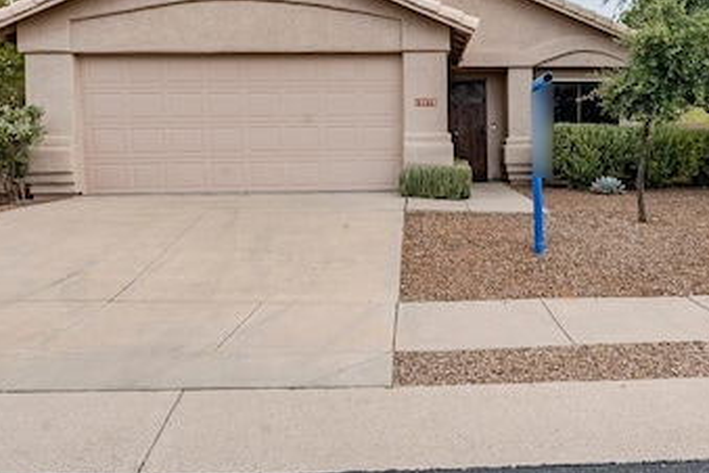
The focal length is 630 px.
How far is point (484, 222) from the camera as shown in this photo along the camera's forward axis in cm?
921

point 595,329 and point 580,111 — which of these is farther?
point 580,111

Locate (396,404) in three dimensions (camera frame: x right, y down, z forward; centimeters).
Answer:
(28, 104, 409)

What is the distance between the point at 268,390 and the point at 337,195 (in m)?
7.54

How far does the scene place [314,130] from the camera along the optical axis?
11965 millimetres

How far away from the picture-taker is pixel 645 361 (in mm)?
4528

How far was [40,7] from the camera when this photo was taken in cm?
1159

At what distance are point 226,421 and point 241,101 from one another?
29.0ft

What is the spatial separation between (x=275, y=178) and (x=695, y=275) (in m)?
7.70

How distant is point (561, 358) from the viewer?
465 centimetres

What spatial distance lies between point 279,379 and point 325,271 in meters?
2.89

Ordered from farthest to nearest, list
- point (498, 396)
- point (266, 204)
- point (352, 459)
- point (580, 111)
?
point (580, 111)
point (266, 204)
point (498, 396)
point (352, 459)

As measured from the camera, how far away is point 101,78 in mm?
12157

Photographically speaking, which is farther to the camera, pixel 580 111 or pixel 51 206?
pixel 580 111

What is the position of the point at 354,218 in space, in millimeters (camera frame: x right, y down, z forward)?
(42, -291, 9711)

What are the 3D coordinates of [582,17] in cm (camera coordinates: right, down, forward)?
(522, -501, 1352)

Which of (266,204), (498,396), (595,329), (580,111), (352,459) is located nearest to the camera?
(352,459)

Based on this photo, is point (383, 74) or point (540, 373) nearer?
point (540, 373)

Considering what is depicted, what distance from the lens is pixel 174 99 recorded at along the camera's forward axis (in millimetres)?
12053

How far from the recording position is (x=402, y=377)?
178 inches

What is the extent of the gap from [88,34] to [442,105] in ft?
21.3

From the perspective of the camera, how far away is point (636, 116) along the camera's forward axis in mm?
8614

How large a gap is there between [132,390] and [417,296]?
283cm
